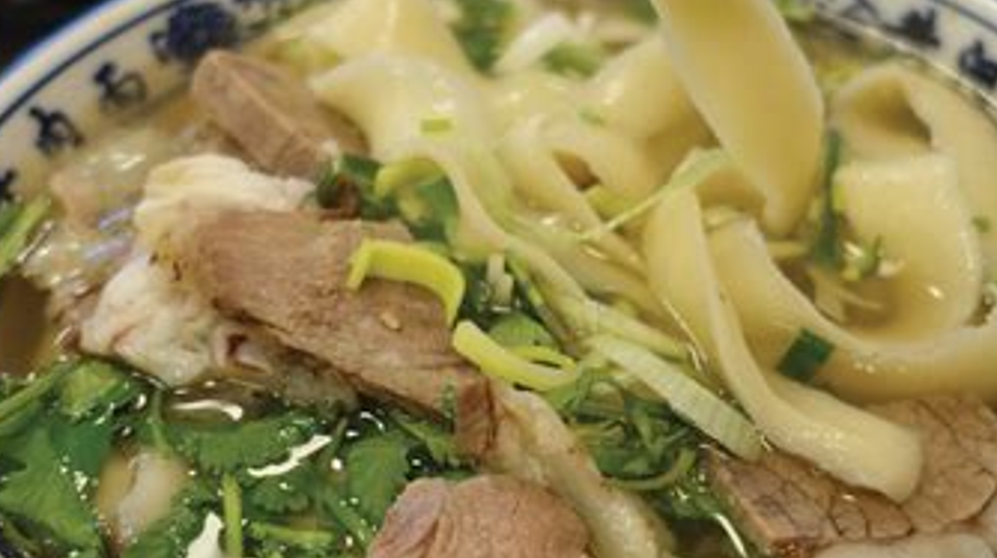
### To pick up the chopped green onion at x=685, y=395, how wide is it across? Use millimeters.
6 millimeters

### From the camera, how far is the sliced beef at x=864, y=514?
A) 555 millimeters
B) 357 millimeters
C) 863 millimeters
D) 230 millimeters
B)

